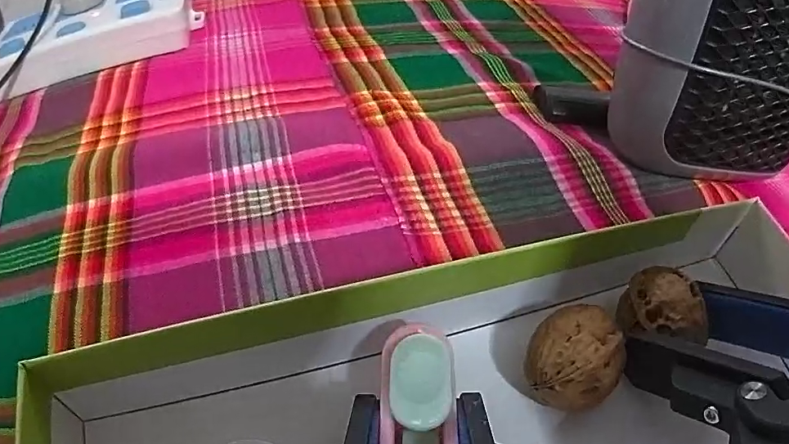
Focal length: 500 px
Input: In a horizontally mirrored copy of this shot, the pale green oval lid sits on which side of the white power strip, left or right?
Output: left
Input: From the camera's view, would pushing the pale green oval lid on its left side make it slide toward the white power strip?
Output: no
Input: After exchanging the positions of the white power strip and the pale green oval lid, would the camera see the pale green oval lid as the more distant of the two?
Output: yes
